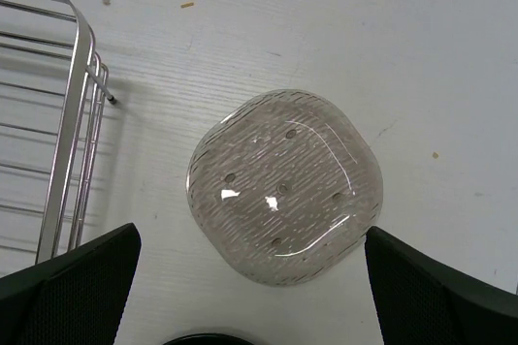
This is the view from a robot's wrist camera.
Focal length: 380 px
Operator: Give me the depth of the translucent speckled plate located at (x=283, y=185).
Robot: That's 0.318 metres.
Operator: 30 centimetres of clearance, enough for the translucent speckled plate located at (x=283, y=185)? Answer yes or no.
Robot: yes
